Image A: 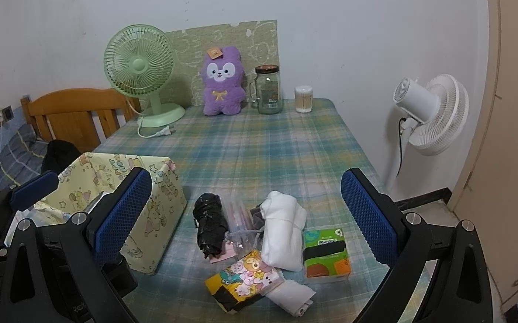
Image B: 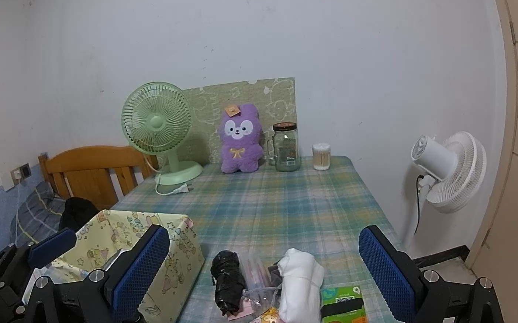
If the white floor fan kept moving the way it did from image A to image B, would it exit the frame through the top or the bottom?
the bottom
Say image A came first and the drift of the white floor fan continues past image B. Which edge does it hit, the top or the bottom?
the bottom
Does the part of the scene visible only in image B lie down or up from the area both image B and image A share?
up
